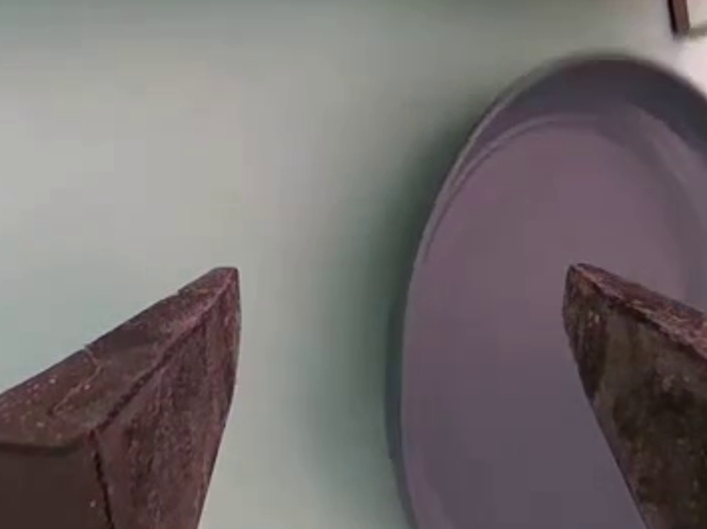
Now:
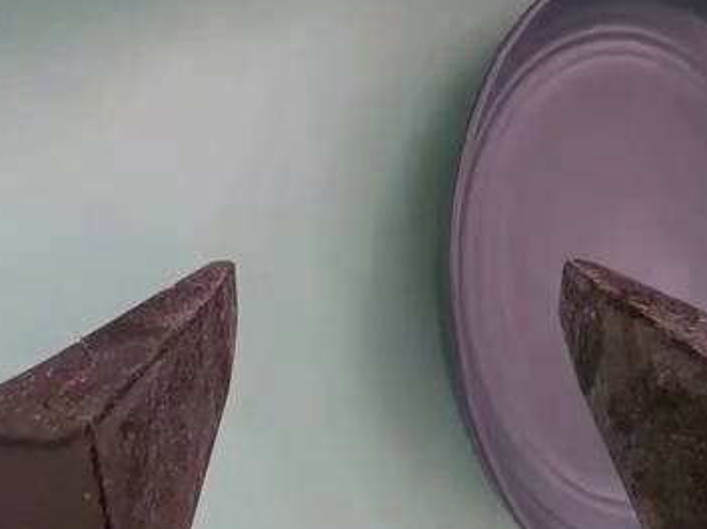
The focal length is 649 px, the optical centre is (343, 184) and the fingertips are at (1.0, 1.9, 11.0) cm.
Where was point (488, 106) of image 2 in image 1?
[461, 168]
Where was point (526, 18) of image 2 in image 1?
[509, 95]
